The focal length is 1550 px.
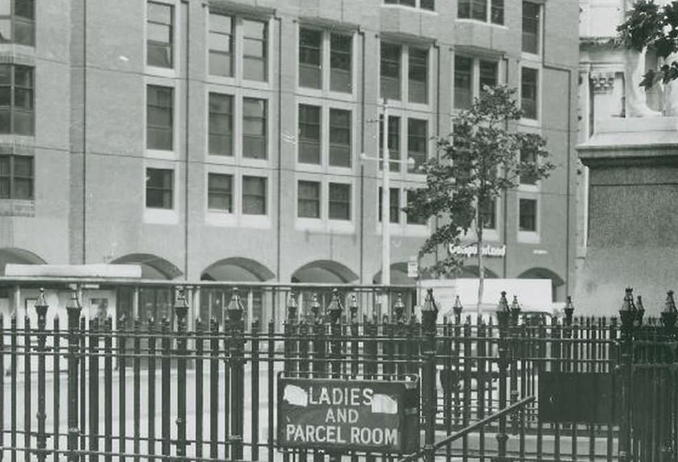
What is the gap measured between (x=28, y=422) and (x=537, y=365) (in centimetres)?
428

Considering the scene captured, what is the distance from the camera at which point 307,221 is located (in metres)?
65.4

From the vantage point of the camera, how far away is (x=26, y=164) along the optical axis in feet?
178

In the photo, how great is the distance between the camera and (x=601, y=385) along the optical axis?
520 inches

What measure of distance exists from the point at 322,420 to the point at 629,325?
7.65 feet

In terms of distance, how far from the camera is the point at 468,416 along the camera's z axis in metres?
14.3

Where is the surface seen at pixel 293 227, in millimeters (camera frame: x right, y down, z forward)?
(-1906, -126, 64430)

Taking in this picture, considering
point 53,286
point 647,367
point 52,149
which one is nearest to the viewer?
point 647,367

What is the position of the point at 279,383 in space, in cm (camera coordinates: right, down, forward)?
(-44, 112, 1138)

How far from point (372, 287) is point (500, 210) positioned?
3364 centimetres

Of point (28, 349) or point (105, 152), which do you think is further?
point (105, 152)

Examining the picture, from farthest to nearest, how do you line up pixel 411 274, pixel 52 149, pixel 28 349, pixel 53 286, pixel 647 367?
pixel 411 274 → pixel 52 149 → pixel 53 286 → pixel 28 349 → pixel 647 367

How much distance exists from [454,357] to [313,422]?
6.26 feet

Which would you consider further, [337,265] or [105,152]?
[337,265]

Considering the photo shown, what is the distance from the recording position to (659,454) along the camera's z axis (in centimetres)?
1065

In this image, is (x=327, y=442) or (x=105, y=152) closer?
(x=327, y=442)

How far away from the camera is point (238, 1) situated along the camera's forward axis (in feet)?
204

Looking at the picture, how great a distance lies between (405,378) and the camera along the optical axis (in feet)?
36.8

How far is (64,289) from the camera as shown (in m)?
46.2

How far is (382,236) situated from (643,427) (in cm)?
5775

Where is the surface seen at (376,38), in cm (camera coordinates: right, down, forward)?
(168, -857, 6926)

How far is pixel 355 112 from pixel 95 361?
183ft

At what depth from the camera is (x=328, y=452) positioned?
11.3m
